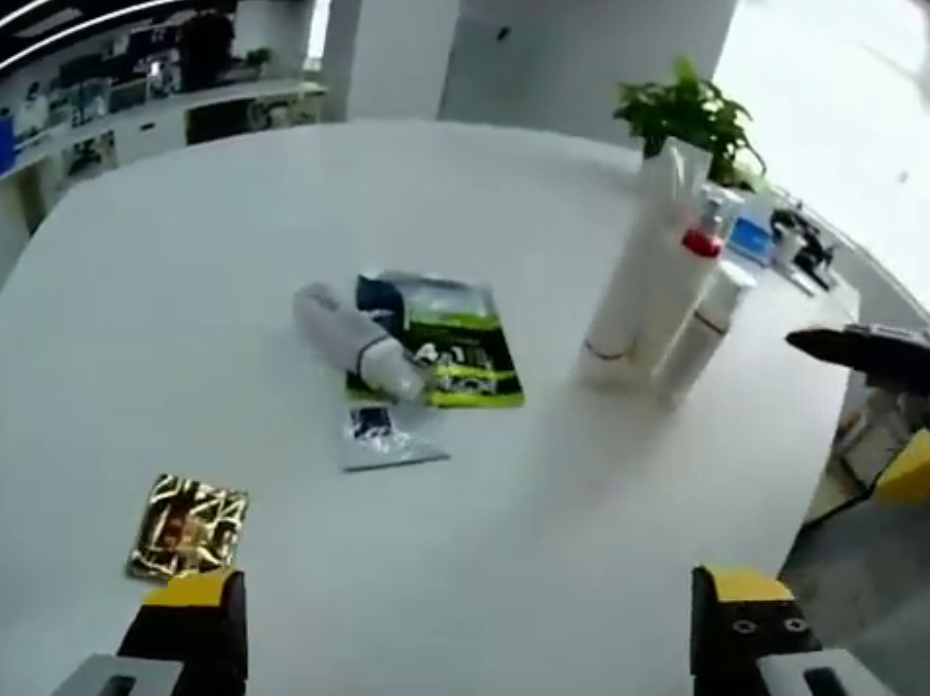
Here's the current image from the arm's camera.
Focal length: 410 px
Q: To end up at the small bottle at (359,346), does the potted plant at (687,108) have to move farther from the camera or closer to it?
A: closer
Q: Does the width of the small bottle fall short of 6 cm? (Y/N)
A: Y
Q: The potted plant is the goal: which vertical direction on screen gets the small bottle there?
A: up
